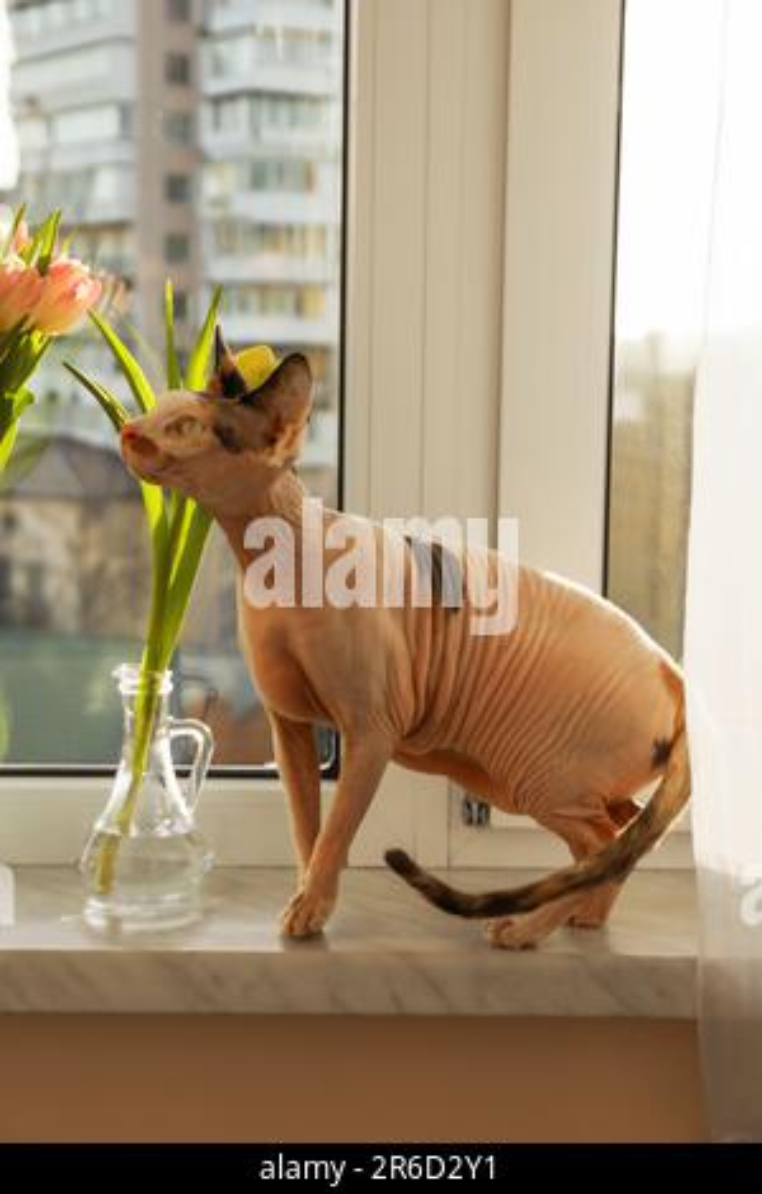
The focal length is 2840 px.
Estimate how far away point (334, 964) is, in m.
1.682
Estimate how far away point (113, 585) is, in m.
1.893
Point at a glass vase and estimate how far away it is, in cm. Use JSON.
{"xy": [148, 819], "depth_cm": 173.3}
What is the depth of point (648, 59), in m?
1.808
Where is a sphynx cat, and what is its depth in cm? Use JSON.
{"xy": [433, 679], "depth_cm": 169.7}
